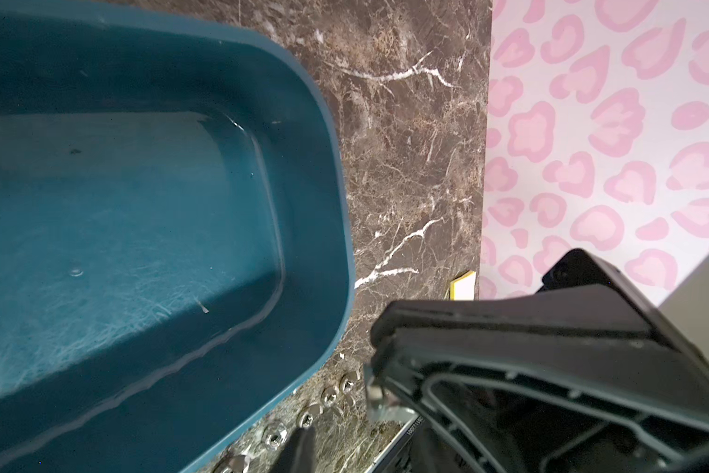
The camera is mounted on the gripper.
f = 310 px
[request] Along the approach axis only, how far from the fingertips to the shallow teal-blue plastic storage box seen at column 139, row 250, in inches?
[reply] 3.5 inches
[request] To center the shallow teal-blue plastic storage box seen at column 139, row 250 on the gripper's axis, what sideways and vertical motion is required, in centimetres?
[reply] Left 11.9 centimetres, up 2.0 centimetres
